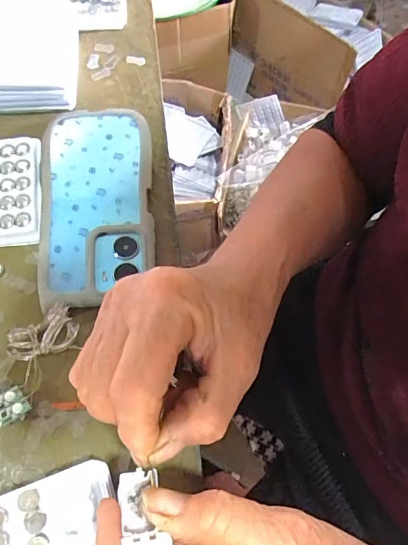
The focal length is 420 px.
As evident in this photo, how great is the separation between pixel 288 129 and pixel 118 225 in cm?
65.0

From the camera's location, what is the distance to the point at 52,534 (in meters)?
0.222

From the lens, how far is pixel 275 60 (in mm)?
1124

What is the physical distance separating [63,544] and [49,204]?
225 millimetres

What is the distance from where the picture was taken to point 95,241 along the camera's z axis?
0.311 meters

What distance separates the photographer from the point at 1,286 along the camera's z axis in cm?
30.7

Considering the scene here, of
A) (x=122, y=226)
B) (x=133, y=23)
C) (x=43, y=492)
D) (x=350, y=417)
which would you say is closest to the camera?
(x=43, y=492)

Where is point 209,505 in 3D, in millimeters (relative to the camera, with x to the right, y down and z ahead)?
(2, 92, 165)

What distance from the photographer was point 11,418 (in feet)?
0.850

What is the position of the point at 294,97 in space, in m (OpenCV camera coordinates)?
(0.253, -0.486, 1.199)

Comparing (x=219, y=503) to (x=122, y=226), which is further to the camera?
(x=122, y=226)

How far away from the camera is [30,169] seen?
1.093ft

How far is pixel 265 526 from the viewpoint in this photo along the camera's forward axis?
0.161 m

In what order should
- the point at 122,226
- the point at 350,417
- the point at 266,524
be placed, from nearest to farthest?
the point at 266,524, the point at 122,226, the point at 350,417

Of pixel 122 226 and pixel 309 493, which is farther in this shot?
pixel 309 493

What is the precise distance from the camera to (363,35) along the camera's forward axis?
1.137 m

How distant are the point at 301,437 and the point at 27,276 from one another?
28.2cm

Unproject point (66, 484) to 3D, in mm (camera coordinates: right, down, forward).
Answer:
(-77, 119, 233)

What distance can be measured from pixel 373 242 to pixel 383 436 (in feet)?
0.506

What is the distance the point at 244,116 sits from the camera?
2.908 feet

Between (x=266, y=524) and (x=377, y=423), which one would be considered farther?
(x=377, y=423)

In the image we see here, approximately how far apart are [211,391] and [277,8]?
3.849ft

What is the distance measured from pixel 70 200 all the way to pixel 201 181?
23.39 inches
